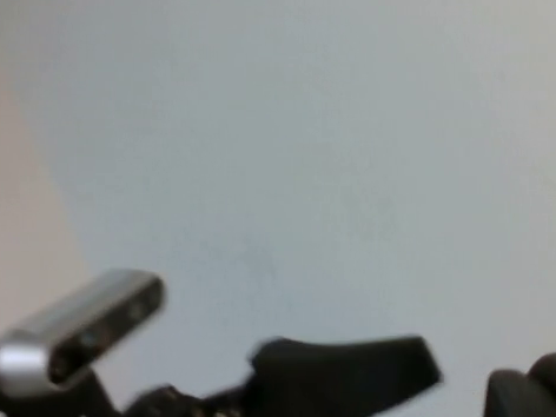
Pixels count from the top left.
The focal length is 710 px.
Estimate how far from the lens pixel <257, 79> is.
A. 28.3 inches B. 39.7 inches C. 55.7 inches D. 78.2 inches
A
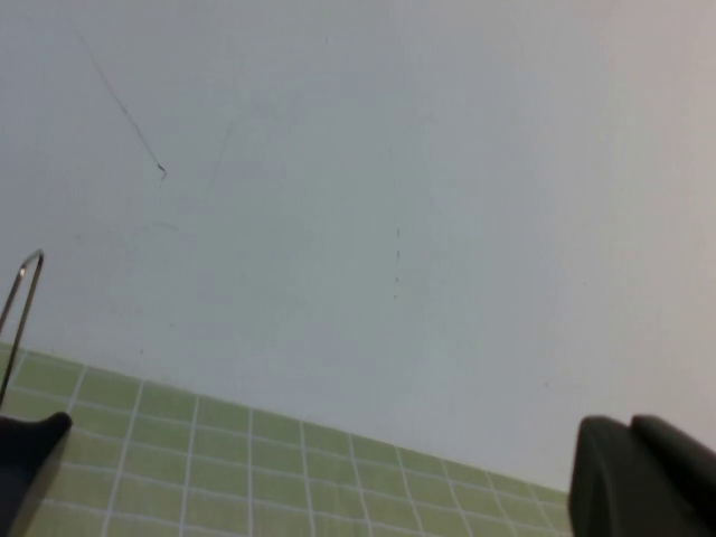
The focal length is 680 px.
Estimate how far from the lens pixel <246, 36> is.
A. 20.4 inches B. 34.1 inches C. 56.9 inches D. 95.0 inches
A
